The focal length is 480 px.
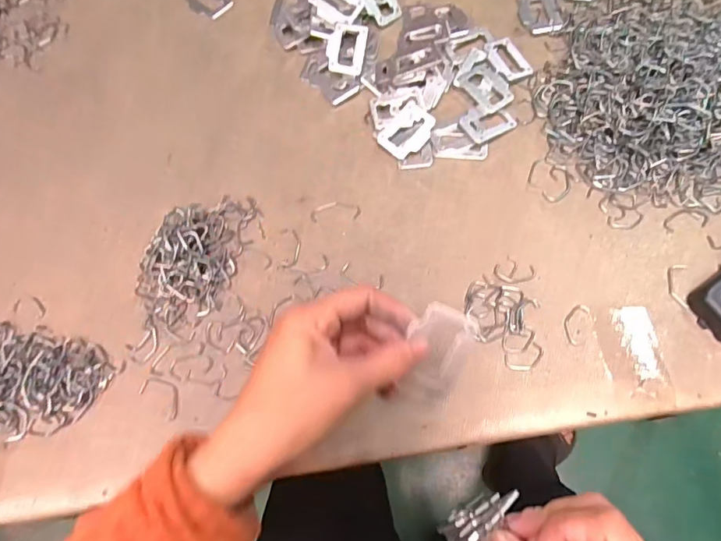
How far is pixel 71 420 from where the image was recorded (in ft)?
1.29

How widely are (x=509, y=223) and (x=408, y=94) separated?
163mm

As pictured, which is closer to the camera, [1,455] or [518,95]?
[1,455]

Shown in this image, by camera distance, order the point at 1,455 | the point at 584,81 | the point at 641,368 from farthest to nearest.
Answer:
the point at 584,81 > the point at 1,455 > the point at 641,368

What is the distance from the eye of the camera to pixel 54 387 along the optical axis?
15.70 inches

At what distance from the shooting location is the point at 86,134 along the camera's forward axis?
0.51m

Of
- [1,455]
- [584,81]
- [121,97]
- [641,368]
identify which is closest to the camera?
[641,368]

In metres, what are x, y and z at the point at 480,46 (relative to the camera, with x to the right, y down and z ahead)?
(0.127, -0.231, 0.503)

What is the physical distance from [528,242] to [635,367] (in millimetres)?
136

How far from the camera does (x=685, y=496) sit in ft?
3.29

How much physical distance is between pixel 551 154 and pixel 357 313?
0.944 ft

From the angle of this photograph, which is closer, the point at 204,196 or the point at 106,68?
the point at 204,196

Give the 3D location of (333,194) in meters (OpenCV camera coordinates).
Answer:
(-0.023, -0.069, 0.453)

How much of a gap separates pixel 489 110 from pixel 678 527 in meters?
1.08

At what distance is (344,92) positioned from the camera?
0.50 meters

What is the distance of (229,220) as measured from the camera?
453 millimetres

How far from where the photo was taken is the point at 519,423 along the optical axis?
1.146 ft

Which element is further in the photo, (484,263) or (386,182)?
(386,182)

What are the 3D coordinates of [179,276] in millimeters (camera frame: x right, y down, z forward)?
(-151, 6, 425)

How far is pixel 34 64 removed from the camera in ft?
1.89

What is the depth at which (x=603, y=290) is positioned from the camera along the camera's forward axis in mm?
385

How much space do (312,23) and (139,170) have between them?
22.7 centimetres

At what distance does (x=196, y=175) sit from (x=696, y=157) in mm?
464
